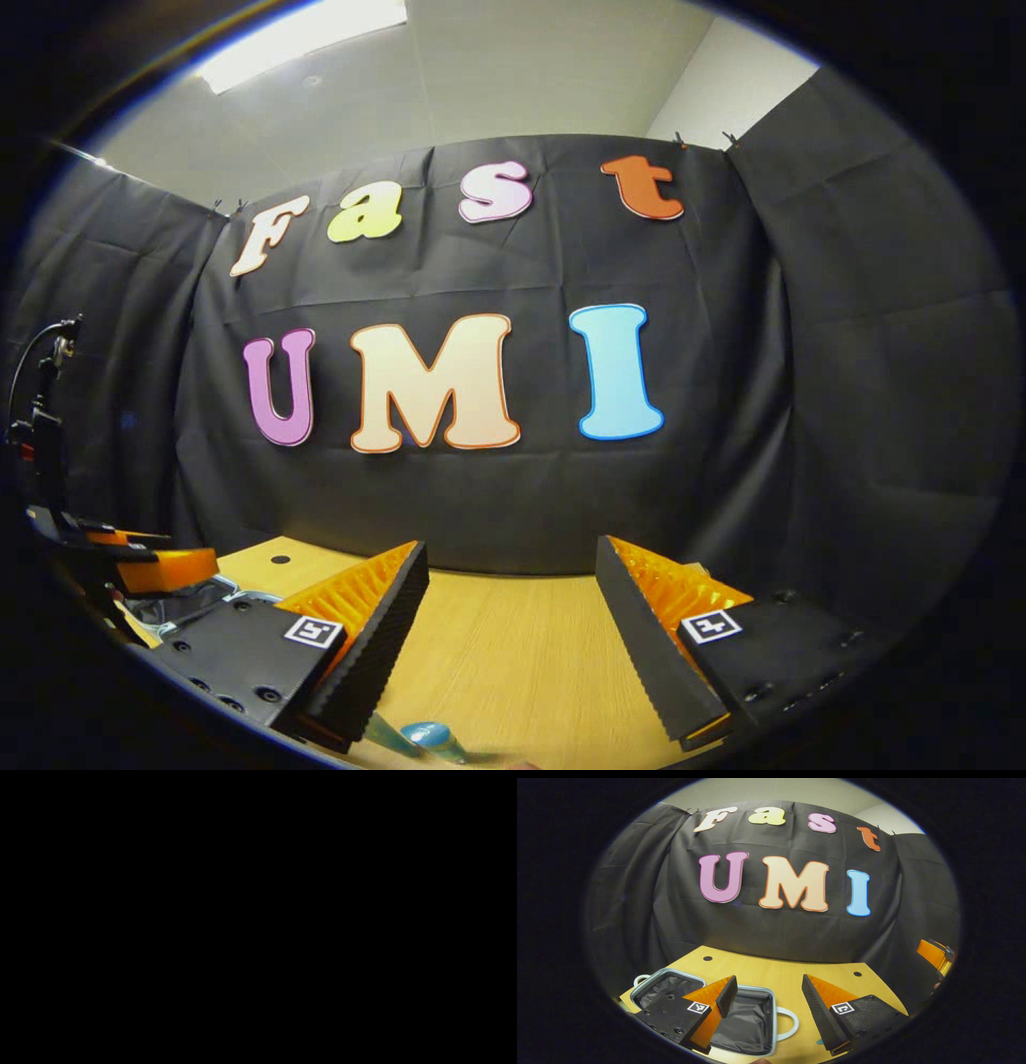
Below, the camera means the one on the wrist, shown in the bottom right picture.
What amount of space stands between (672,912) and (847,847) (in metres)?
1.17

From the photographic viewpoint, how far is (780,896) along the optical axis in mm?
575

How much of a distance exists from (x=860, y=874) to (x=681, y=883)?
1.03 m

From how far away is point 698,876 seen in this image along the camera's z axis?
0.58 m

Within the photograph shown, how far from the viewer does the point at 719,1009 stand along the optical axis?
0.245 feet

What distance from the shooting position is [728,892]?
0.59 meters

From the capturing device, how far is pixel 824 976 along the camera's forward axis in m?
0.52

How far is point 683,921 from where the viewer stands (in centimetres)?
69.0

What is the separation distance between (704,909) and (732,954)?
331 millimetres

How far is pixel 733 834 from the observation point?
1.645 ft

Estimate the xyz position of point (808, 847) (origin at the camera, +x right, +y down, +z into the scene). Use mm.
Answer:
(185, -427, 506)

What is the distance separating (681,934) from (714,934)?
0.934 ft

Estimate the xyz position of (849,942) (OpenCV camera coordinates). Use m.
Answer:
(0.439, 0.119, 0.610)

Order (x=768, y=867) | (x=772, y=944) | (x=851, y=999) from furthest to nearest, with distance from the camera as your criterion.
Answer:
(x=772, y=944) → (x=768, y=867) → (x=851, y=999)

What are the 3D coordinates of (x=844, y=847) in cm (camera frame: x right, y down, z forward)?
(39.7, -47.5, 48.7)

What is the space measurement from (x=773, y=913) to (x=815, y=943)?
279mm

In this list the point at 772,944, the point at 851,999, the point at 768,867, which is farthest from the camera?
the point at 772,944

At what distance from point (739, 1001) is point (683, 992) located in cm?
18.9

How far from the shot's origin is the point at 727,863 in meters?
0.54

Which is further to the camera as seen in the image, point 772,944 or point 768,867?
point 772,944

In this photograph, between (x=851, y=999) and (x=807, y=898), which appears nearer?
(x=851, y=999)

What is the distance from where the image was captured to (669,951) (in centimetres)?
70.6
